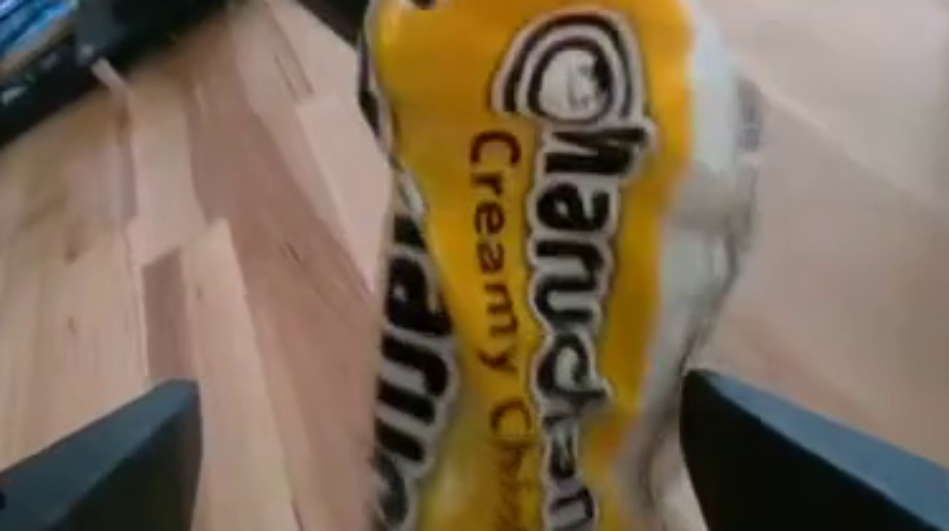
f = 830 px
Is the yellow Maruchan ramen packet near [561, 113] left or right of the gripper, and by how much (centimetres)?
Answer:
right 0.8 cm
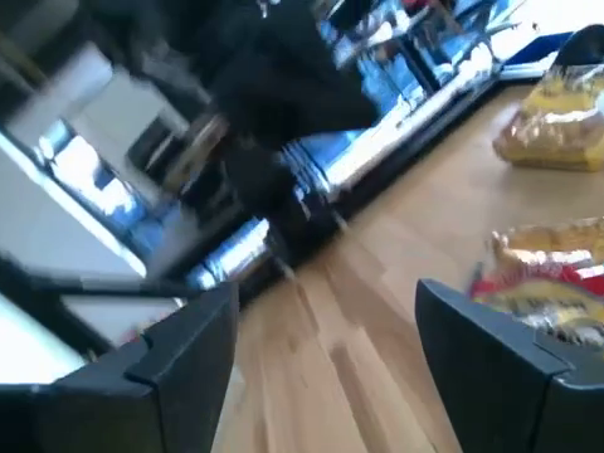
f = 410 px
Is the packet near [559, 136] left or right of the gripper, and by how much (centimetres)?
Answer:
right 23.4 cm
